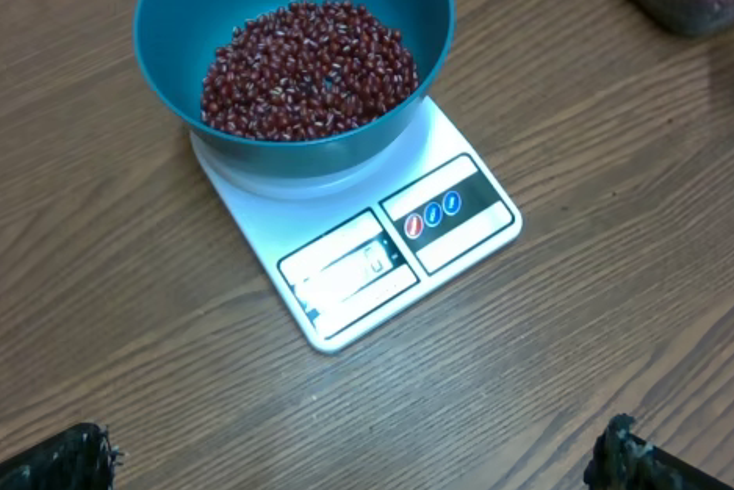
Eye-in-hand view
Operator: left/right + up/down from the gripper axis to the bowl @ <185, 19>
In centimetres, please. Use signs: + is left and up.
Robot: [10.2, 7.6]
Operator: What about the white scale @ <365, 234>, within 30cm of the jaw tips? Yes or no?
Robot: yes
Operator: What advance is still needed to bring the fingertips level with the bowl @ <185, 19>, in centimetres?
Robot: 25.9
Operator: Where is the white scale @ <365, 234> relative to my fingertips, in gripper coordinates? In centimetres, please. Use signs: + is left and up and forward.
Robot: [-0.3, -4.1, 21.7]
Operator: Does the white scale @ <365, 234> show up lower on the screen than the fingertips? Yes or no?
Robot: no
